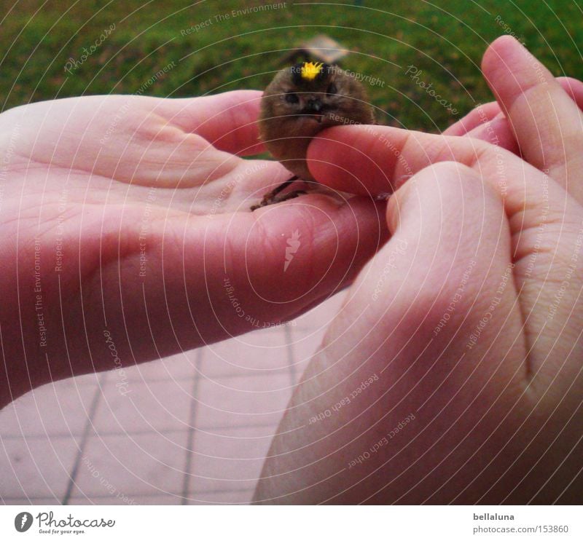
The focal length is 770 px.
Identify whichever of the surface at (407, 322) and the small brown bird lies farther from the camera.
the small brown bird
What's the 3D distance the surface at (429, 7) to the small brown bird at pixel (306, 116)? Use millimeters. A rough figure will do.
56 millimeters
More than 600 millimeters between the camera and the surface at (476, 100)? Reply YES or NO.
NO
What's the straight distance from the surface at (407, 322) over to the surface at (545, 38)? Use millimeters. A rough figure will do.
121 millimeters
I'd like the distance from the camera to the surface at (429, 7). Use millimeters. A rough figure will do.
247 millimeters
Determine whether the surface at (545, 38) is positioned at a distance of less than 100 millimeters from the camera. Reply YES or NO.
NO
